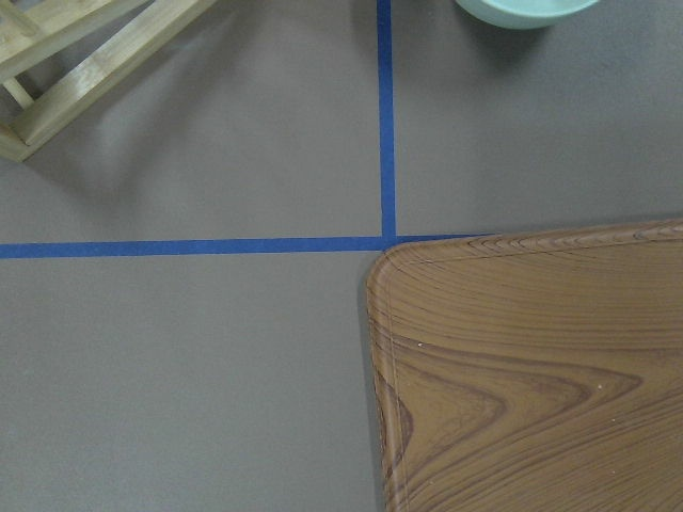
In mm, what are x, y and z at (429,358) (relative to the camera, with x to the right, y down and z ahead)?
(60, 68, 338)

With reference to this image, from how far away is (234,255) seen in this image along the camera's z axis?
34.8 centimetres

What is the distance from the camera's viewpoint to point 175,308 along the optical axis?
1.134 feet

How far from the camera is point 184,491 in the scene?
341mm

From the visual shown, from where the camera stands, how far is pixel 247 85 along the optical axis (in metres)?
0.352

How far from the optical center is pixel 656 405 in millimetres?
342

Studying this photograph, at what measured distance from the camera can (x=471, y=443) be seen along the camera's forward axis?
13.28 inches

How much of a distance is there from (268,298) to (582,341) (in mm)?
219

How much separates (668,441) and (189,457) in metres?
0.331

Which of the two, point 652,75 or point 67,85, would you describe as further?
point 652,75

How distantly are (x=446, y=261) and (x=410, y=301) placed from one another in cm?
3.7

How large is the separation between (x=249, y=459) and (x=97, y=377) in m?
0.119

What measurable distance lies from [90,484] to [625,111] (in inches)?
18.13

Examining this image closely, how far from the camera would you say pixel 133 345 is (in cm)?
34.4

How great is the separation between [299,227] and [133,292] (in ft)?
0.405

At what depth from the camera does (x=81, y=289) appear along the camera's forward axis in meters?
0.344

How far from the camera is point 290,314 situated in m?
0.347

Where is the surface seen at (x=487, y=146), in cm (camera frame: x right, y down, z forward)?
(10.4, -8.0, 35.5)

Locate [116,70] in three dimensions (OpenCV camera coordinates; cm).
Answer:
(-15.3, -12.8, 33.6)

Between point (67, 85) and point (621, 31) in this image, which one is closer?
point (67, 85)

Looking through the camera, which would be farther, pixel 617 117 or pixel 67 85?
pixel 617 117
